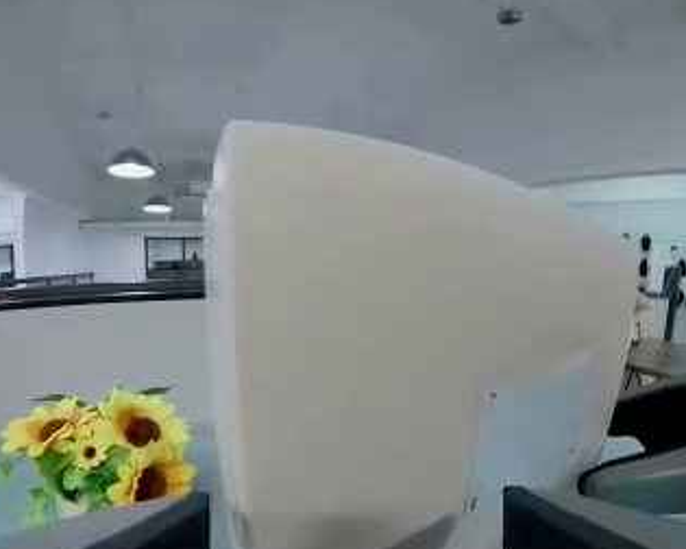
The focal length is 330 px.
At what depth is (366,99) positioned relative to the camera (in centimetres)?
448.0

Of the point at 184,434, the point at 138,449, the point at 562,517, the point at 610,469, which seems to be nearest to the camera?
the point at 562,517

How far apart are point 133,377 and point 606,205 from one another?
5.727 metres

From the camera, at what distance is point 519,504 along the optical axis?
63 mm

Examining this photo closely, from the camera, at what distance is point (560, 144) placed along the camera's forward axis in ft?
10.405

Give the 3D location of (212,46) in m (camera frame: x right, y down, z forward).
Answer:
(-1.448, -2.600, 3.294)

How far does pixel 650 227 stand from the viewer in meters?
3.583

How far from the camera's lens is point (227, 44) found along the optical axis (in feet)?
10.816

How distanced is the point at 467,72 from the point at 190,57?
3266 millimetres

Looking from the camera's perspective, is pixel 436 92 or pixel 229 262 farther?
pixel 436 92

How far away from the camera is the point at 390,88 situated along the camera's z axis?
4197 mm

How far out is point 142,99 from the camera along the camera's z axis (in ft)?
12.902

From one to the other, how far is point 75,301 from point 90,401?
17.6 centimetres

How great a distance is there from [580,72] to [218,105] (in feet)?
14.827

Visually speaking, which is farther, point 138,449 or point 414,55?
point 414,55

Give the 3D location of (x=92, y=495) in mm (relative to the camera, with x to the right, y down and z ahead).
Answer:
(-220, 180, 201)

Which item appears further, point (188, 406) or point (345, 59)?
point (345, 59)

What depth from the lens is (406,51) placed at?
347.7 cm

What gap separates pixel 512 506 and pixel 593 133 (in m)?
4.047

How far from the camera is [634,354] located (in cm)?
118.7

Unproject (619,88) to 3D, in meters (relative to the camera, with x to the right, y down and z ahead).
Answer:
(2.667, -1.965, 2.509)

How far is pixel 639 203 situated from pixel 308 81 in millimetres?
4799

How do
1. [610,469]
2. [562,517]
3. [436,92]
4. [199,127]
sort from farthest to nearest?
[199,127], [436,92], [610,469], [562,517]
